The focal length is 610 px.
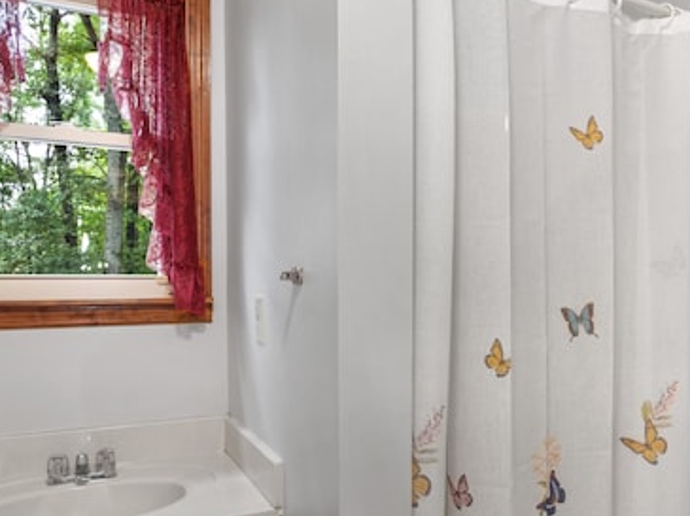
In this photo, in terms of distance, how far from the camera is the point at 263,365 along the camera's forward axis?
1508 millimetres

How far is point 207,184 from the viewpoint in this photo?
1.91m

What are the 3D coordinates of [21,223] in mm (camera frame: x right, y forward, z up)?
(-865, 1831, 87)

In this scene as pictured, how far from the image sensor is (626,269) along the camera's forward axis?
4.23 ft

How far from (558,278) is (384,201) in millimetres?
427

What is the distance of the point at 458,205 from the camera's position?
1128mm

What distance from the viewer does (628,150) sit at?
1.31m

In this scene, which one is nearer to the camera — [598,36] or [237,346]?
[598,36]

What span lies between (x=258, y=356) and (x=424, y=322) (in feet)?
2.01

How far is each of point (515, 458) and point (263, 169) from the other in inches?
34.3

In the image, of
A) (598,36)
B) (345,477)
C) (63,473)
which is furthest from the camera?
(63,473)

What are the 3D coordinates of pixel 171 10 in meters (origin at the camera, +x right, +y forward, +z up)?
(-0.49, 1.93, 0.72)

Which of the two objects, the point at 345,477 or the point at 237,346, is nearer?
the point at 345,477

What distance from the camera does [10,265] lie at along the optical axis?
5.97 feet

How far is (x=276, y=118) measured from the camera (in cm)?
138

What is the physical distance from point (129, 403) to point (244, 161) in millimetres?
772

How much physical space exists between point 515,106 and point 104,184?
1252 mm

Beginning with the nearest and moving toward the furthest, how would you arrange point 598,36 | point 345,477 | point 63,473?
point 345,477 < point 598,36 < point 63,473

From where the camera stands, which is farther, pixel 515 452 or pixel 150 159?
pixel 150 159

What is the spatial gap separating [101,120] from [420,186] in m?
1.19

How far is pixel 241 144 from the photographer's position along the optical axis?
1.75 m

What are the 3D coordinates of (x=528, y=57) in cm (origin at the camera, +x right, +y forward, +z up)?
(37, 121, 40)

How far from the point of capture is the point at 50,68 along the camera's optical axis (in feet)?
6.16
